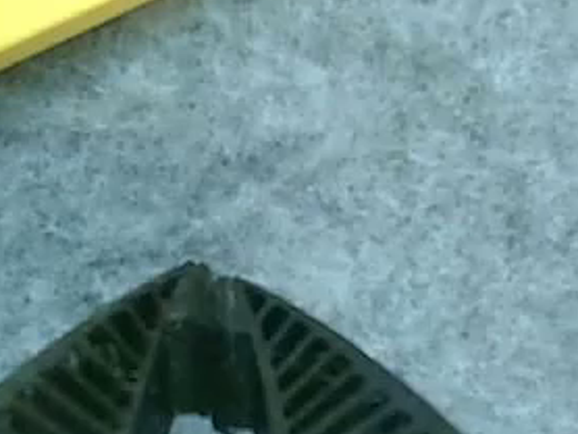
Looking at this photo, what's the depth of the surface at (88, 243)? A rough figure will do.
6 in.

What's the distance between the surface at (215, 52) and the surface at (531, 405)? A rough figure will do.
3 in.

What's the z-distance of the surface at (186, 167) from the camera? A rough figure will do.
6 in.

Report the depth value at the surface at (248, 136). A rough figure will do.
6 in.

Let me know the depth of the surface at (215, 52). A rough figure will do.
6 in.

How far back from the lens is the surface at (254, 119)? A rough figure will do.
6 in.

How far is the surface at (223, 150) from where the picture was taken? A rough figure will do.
6 in.

